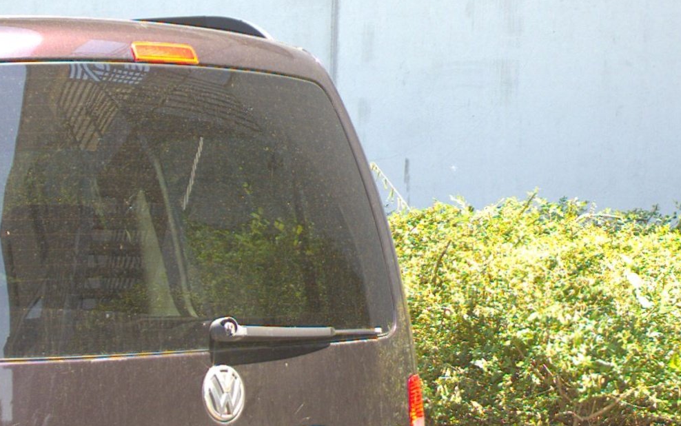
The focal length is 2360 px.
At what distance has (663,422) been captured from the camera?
5796 millimetres

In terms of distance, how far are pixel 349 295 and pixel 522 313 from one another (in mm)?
1145

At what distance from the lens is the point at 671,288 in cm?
614

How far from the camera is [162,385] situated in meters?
4.57

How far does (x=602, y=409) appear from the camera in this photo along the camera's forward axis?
19.1 ft

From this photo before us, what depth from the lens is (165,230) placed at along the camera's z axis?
548 centimetres

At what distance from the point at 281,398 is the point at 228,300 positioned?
0.23m

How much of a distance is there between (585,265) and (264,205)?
84.4 inches

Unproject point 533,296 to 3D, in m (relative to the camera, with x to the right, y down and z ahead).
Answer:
(0.50, 0.21, 6.19)

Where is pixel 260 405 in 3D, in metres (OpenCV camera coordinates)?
(-0.16, 0.38, 4.66)

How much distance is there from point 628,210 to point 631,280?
2732mm

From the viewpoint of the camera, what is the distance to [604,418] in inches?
229

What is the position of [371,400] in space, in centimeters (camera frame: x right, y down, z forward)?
(6, 38, 488)

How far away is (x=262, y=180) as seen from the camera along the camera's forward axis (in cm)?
490

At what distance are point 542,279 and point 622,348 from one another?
41 centimetres

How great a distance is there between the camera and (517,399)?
19.8 ft

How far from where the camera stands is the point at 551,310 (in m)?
6.10
